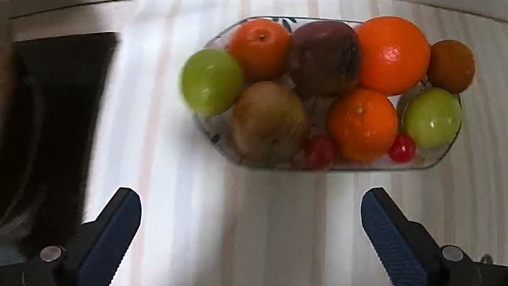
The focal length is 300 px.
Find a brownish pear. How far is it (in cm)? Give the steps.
Location: (270, 121)
Opposite edges: (262, 81), (274, 163)
Apparent size = sqrt((274 - 262)**2 + (163 - 81)**2) = 83 px
True size ~ 7.2 cm
Distance from the camera = focal length * true size / apparent size = 300 * 7.2 / 83 = 26.0 cm
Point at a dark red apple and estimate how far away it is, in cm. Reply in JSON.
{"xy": [324, 58], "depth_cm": 23.3}
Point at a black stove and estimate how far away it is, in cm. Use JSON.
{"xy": [64, 116], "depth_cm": 30.7}
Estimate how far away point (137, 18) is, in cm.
35.0
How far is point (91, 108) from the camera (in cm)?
31.0
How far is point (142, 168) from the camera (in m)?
0.29
